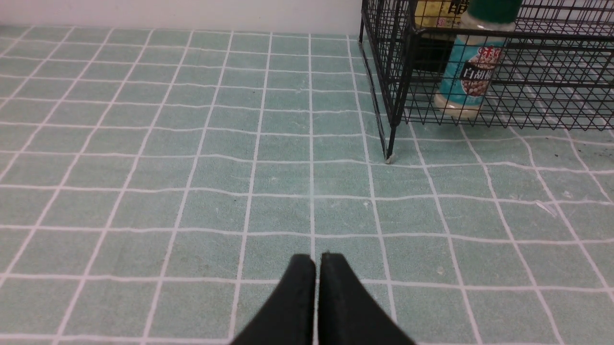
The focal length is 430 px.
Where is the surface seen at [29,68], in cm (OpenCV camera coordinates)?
(-28.6, -11.2, 44.5)

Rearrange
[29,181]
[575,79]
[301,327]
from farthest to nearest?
[575,79]
[29,181]
[301,327]

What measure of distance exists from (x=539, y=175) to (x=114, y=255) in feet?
1.116

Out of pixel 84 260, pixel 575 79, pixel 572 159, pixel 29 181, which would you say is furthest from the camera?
pixel 575 79

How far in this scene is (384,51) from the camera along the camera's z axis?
0.415m

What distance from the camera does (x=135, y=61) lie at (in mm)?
470

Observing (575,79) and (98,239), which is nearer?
(98,239)

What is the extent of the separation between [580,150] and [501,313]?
0.219 metres

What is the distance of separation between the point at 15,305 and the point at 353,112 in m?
0.309

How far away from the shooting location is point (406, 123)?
413 mm

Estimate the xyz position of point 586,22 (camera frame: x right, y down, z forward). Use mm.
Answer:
(349, -196, 546)

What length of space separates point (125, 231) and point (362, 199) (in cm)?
17.3

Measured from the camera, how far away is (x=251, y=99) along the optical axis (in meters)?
0.431

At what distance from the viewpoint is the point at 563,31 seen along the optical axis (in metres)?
0.553

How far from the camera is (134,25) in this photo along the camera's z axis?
539 mm

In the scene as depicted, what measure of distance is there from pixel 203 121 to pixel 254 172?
0.084 metres

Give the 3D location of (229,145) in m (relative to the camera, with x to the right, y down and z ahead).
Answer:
(-0.069, -0.028, 0.374)

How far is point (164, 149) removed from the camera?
1.192ft

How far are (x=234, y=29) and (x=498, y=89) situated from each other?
1.063 feet

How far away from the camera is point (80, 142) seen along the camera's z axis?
0.362 m

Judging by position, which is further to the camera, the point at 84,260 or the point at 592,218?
the point at 592,218

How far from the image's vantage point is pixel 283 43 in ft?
1.721

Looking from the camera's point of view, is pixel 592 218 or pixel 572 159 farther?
pixel 572 159
